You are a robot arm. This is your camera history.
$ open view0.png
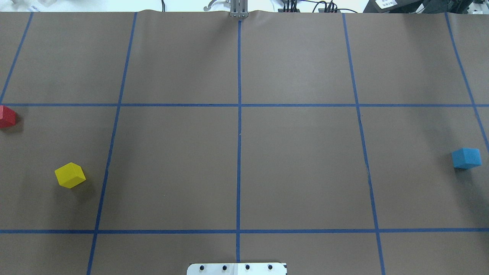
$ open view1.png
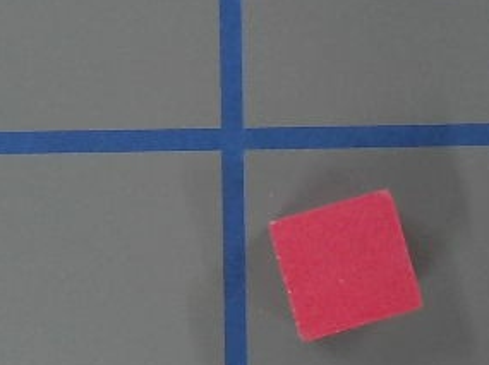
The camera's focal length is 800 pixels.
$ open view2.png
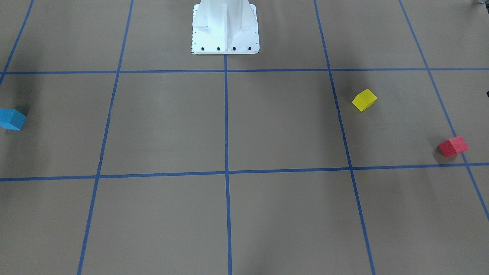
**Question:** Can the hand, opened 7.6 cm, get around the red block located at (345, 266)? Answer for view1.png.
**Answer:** yes

